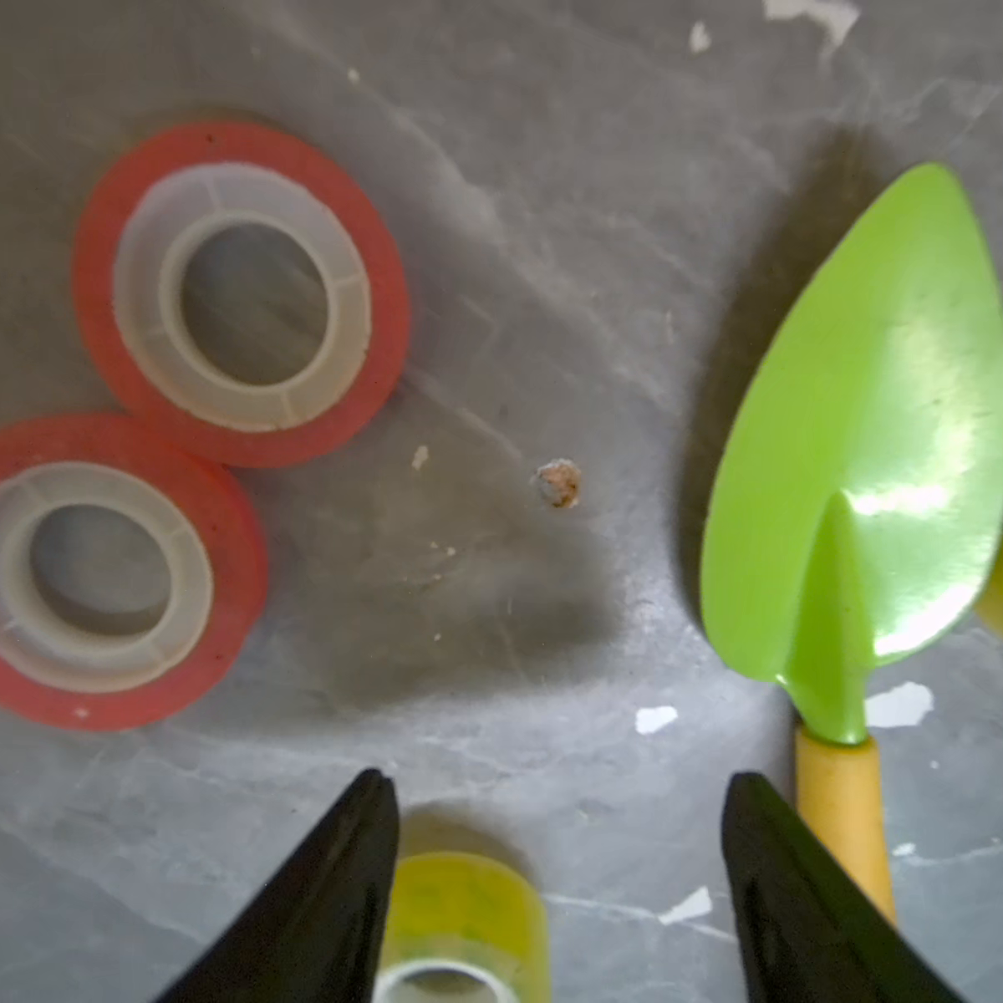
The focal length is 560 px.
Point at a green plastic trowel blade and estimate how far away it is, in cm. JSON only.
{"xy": [862, 482], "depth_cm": 12.6}
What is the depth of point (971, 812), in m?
0.158
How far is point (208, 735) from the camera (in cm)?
11.6
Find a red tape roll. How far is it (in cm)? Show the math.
Position in the image: (88, 450)
Opposite edges: (6, 708), (154, 435)
Size in pixels = √((154 − 6)² + (708 − 435)²) = 311 px
Actual size ≈ 5.4 cm
Depth = focal length × actual size ÷ size in pixels = 560 × 5.4 ÷ 311 = 9.7 cm
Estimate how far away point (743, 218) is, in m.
0.113
